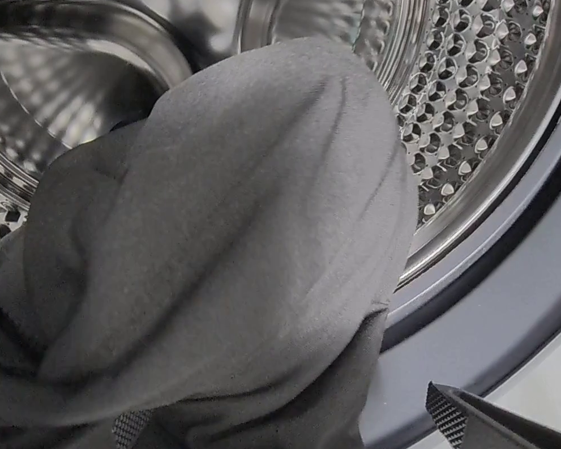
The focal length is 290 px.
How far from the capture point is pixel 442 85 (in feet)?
0.921

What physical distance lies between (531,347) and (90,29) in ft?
1.125

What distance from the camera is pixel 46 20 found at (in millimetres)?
164

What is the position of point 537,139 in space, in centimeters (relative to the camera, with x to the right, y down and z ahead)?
(13.4, -4.7, 12.0)

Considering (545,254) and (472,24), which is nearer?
(545,254)

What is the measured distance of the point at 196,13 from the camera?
19.5 centimetres

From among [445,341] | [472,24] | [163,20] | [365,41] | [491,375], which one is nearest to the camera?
[491,375]

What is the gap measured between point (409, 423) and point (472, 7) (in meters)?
0.354

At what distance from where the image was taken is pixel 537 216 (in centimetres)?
11.7

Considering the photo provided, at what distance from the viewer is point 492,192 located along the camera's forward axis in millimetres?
139

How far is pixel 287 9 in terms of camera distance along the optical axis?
0.223 m

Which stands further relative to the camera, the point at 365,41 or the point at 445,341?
the point at 365,41

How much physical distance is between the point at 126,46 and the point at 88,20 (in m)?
0.038

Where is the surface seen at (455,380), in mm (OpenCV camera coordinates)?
(79, 69, 108)

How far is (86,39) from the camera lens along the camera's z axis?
7.30 inches

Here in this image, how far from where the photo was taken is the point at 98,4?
0.171 meters

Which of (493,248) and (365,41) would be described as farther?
(365,41)

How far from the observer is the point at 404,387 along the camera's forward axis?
0.115 m

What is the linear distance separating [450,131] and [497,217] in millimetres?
180

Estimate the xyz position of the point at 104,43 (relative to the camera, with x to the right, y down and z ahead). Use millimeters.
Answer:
(-139, -145, 192)

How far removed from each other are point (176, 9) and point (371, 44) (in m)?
0.223

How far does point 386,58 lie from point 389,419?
1.208 feet

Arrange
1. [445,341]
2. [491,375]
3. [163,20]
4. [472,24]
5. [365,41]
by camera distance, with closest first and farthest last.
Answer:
[491,375] → [445,341] → [163,20] → [472,24] → [365,41]
